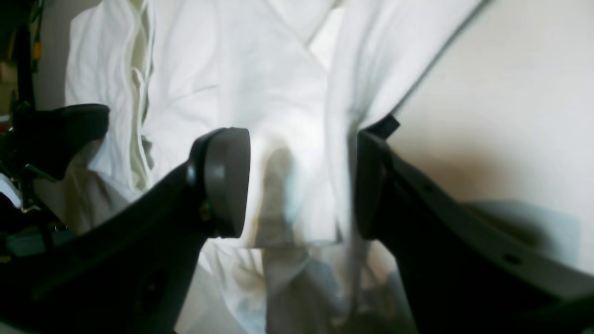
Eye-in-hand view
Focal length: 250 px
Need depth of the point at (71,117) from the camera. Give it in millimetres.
Around 282 mm
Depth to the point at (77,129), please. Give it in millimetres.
Around 289 mm
